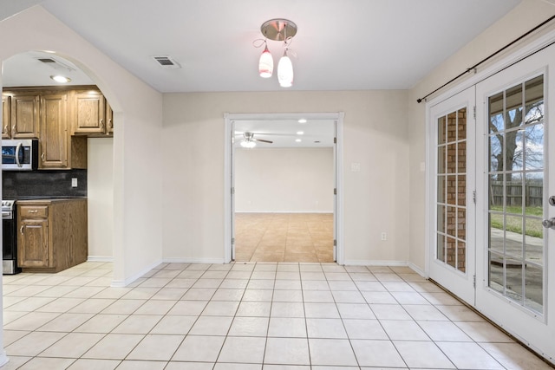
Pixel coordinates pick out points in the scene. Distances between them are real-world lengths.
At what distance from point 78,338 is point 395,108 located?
168 inches

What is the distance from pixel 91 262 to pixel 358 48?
4.47m

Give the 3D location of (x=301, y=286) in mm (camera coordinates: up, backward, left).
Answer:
(-1136, -3207, -267)

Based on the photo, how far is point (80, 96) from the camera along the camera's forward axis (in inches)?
150

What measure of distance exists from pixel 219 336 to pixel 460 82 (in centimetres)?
313

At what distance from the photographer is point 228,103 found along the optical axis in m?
4.09

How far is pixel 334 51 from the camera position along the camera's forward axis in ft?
9.29

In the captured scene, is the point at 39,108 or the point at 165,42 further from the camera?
the point at 39,108

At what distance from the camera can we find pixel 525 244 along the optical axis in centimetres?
205

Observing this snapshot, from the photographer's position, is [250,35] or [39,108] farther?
[39,108]

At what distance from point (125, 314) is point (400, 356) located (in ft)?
7.42

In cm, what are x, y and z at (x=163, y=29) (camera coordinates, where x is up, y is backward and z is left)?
(132, -244, 97)

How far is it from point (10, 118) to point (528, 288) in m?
5.88

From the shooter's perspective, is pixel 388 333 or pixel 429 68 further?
pixel 429 68

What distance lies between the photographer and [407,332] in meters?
2.23

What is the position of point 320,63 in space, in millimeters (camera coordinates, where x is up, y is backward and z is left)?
(1318, -3111, -466)

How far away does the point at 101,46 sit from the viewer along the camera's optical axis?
2734 mm

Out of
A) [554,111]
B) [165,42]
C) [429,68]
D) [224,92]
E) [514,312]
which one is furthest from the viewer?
[224,92]

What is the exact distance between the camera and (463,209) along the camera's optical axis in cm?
281

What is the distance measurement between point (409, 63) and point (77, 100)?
4.16 meters

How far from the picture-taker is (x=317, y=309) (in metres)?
2.62

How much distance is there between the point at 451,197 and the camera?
3043 mm

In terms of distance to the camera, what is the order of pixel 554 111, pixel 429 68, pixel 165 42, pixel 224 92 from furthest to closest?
1. pixel 224 92
2. pixel 429 68
3. pixel 165 42
4. pixel 554 111
